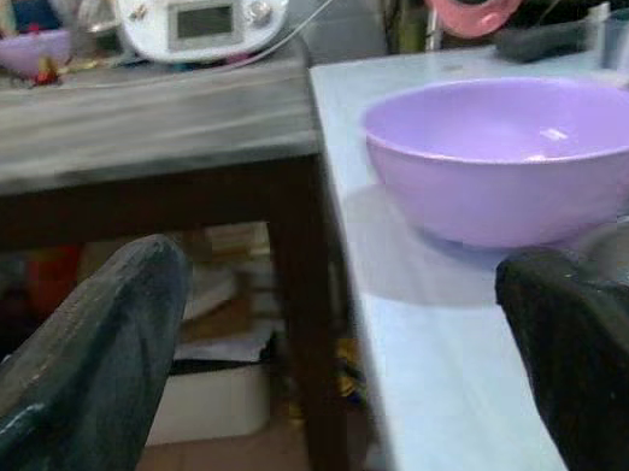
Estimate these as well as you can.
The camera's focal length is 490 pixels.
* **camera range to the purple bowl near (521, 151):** 273 millimetres
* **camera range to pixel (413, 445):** 151 millimetres
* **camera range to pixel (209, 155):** 435 millimetres
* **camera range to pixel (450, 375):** 174 millimetres
